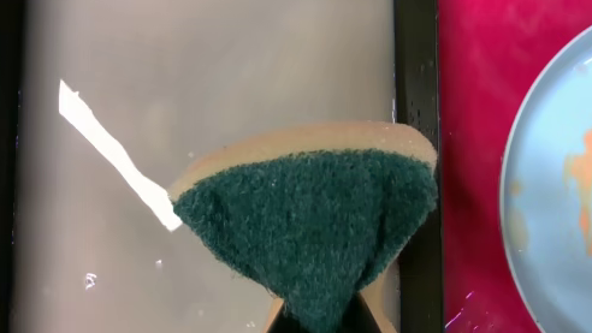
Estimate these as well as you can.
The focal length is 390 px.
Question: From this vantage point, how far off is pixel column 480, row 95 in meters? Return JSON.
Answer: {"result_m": 0.180}

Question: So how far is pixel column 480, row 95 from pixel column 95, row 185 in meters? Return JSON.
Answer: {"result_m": 0.183}

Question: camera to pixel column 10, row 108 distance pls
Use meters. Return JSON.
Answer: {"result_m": 0.181}

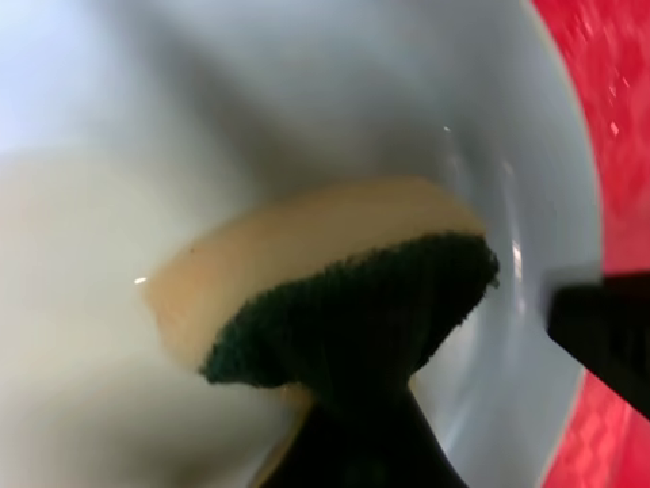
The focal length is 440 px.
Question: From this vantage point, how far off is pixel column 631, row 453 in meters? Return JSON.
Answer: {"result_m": 0.185}

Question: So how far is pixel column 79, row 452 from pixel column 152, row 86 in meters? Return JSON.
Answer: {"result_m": 0.066}

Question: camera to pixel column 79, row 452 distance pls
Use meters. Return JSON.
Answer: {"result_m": 0.083}

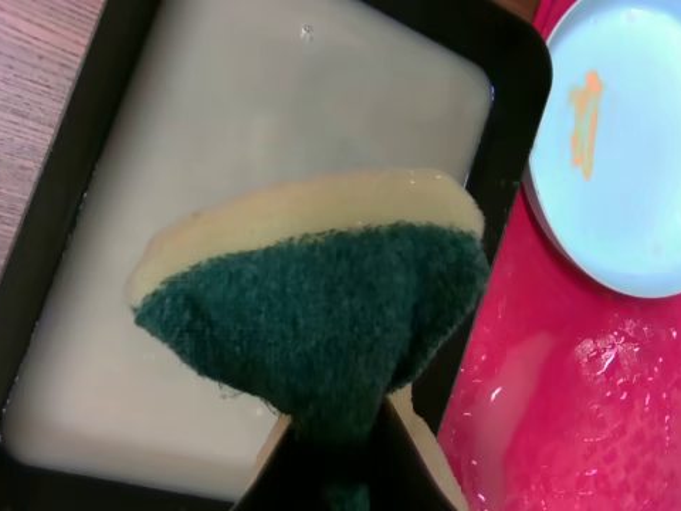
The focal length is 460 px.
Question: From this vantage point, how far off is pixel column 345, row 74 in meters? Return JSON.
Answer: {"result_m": 0.231}

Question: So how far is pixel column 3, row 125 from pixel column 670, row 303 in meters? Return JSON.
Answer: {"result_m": 0.383}

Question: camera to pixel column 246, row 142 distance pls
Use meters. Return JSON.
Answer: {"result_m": 0.219}

